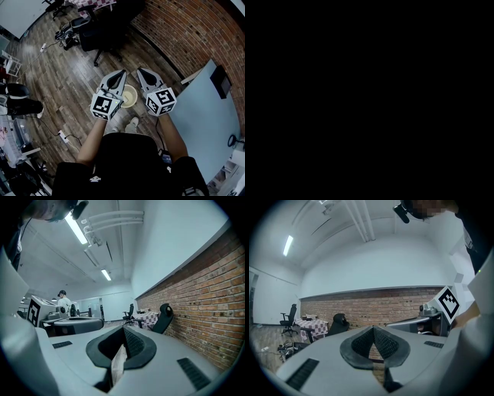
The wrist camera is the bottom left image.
Question: Are the camera and the spot at (130, 300) separated by more than 10 m?
Answer: nope

Question: Are the camera and the spot at (148, 317) separated by more than 2 m?
Answer: nope

Question: Are the camera and the spot at (164, 256) separated by more than 0.36 m?
Answer: yep

Question: Are the camera and the spot at (142, 273) separated by more than 0.88 m?
Answer: yep

Question: Are the camera and the spot at (93, 316) separated by more than 2 m?
Answer: yep

Question: Are the camera and the spot at (169, 319) separated by more than 0.3 m?
Answer: yep

Question: How far into the scene is the spot at (147, 250), counting from the camera (metres)? Reply in plain English.
Answer: The photo places the spot at (147, 250) at a depth of 1.05 m.

Question: Estimate how far the spot at (164, 256) lies from the spot at (169, 319) in the physical scene. Answer in metres. Reply in plain English.
Answer: Straight-line distance, the spot at (169, 319) to the spot at (164, 256): 0.89 m.

